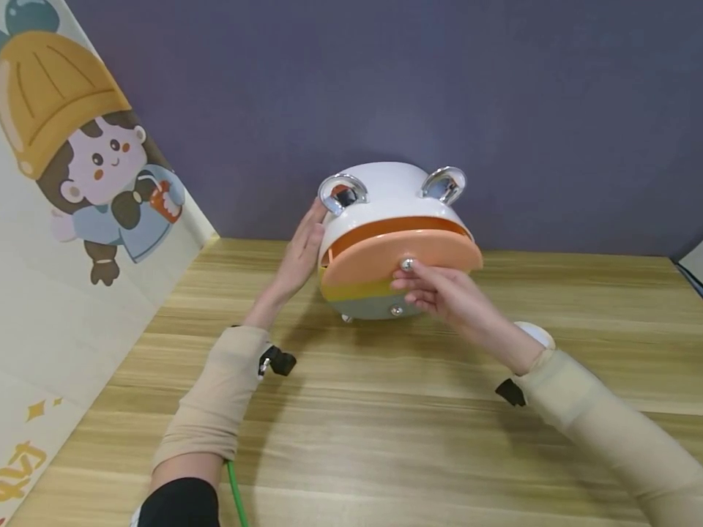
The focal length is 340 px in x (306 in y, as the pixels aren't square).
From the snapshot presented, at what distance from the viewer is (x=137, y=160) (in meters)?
0.56

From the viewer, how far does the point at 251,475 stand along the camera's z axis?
1.433 feet

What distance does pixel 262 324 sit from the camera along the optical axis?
0.44 meters

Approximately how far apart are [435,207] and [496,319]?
190 mm

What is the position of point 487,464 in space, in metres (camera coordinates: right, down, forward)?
(0.171, 0.282, 0.422)

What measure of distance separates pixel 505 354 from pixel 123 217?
1.896 feet

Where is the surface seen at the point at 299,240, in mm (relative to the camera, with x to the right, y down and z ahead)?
(-73, -36, 486)

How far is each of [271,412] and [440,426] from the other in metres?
0.24

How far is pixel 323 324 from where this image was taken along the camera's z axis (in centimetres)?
60.8

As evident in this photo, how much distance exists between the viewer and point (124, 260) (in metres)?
0.55

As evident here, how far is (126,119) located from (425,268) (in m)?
0.51

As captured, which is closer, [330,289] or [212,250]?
[330,289]

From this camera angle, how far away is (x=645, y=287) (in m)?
0.62

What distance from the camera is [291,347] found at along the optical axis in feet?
1.88

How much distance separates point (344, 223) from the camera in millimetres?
459

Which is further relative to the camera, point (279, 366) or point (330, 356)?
point (330, 356)

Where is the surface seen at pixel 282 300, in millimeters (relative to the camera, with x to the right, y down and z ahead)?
(-93, 55, 469)

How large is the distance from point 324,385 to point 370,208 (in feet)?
0.99

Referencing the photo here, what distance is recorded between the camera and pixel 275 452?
17.82 inches

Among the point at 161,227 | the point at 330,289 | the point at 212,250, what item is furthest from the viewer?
the point at 212,250

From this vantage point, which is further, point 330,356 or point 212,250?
point 212,250

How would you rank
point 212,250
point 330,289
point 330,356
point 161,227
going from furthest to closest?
point 212,250, point 161,227, point 330,356, point 330,289

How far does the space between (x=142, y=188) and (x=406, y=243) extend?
18.00 inches
